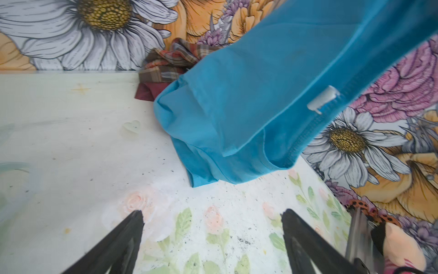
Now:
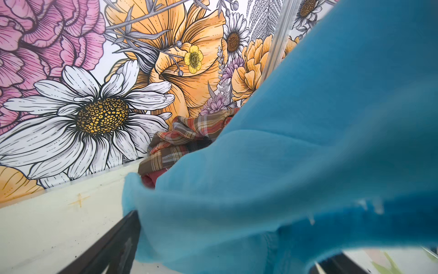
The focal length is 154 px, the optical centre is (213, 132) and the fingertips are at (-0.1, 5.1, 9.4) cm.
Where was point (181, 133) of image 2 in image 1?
[183, 54]
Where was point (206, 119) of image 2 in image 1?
[208, 48]
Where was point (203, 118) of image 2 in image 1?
[205, 46]
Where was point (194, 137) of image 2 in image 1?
[193, 62]
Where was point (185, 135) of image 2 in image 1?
[186, 57]
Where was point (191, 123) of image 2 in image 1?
[194, 48]
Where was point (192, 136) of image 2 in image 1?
[193, 60]
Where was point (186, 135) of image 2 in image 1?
[187, 58]
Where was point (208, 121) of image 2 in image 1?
[209, 51]
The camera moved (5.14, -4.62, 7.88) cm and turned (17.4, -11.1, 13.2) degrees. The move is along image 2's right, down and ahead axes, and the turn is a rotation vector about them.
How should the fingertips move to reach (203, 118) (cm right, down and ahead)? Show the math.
In image 1: (205, 46)
Lens distortion: small, but non-square pixels can throw off triangulation
Estimated depth ≈ 35.1 cm
Right of the camera ≈ -2.3 cm
Down from the camera ≈ -2.9 cm
From the fingertips = (right, down, depth) - fingertips = (-2.3, -2.9, 35.1) - (-0.1, 5.1, 9.4) = (-2.2, -8.0, 25.7) cm
Between the fingers? no
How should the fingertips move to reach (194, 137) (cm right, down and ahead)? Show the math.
In image 1: (193, 62)
Lens distortion: small, but non-square pixels can throw off triangulation
Estimated depth ≈ 34.7 cm
Right of the camera = (x - centre x) × depth / focal length = (194 - 213) × 34.7 / 154 = -4.3 cm
Down from the camera = (y - centre y) × depth / focal length = (137 - 132) × 34.7 / 154 = 1.1 cm
From the fingertips = (right, down, depth) - fingertips = (-4.3, 1.1, 34.7) - (-0.1, 5.1, 9.4) = (-4.2, -4.0, 25.3) cm
Between the fingers? no
